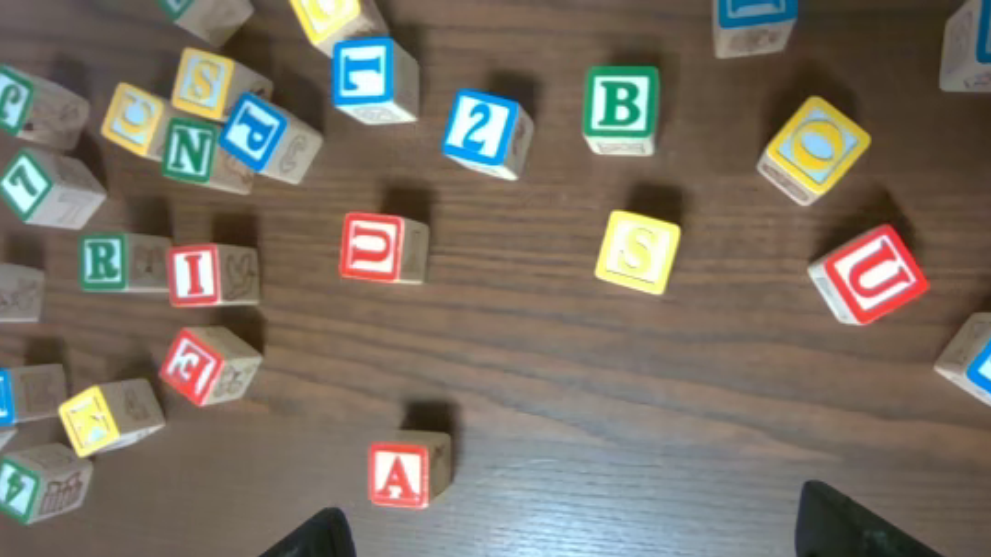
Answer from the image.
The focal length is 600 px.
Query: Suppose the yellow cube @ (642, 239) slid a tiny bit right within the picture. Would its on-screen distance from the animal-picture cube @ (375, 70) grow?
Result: Yes
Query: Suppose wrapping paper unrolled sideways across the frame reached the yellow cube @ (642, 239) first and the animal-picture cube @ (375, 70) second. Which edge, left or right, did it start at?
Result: Right
